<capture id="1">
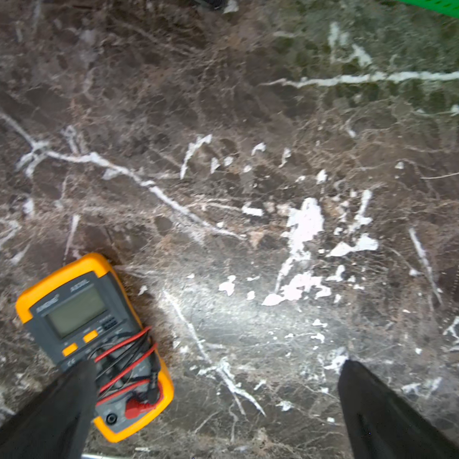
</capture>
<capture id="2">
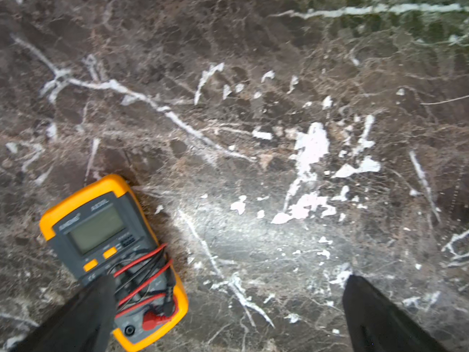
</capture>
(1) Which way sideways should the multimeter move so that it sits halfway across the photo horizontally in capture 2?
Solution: right
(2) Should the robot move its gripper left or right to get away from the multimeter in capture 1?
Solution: right
